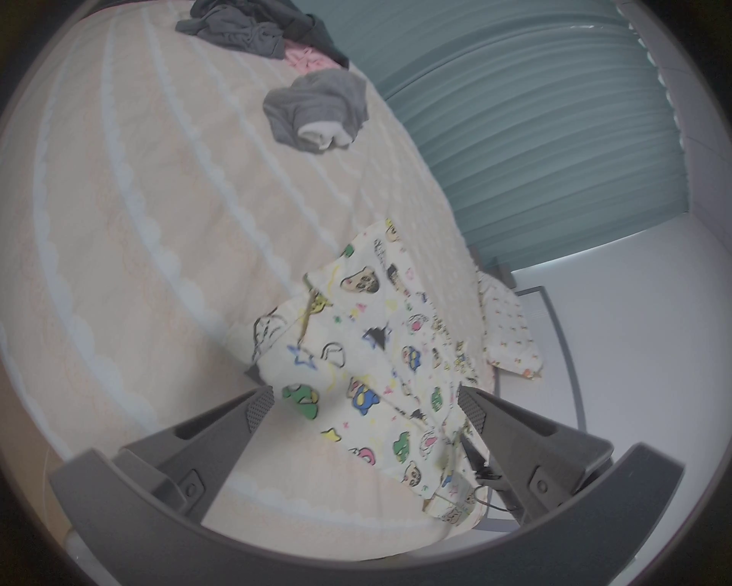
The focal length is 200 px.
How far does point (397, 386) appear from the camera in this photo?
204mm

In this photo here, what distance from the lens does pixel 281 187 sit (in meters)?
0.196

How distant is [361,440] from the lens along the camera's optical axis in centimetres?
17.5

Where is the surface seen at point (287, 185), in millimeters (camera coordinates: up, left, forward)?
(125, 89, 203)

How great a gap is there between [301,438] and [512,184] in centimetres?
171.3

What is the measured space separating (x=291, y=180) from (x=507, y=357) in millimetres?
1071

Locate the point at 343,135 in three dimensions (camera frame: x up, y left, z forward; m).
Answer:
(0.267, 0.035, 0.280)

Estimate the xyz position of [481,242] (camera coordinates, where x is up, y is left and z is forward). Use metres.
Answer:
(0.425, -0.985, 1.482)

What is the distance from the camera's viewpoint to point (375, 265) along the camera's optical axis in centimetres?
25.1

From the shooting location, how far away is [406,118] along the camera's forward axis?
41.44 inches

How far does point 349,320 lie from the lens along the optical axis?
18.5cm

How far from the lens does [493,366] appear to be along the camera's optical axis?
89.0 cm

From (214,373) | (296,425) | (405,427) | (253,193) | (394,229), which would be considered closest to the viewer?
(214,373)

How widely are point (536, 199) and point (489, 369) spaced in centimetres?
127.1

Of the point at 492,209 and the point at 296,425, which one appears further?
the point at 492,209

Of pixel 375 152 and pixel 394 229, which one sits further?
pixel 375 152

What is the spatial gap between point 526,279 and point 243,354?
1853 mm

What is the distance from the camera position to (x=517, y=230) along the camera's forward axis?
4.229 feet

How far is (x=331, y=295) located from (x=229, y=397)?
0.126 metres

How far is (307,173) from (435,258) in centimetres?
42.1

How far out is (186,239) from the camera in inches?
4.42

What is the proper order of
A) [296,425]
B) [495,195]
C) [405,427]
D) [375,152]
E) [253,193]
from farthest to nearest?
[495,195] > [375,152] > [405,427] > [253,193] > [296,425]

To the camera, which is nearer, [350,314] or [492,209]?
[350,314]
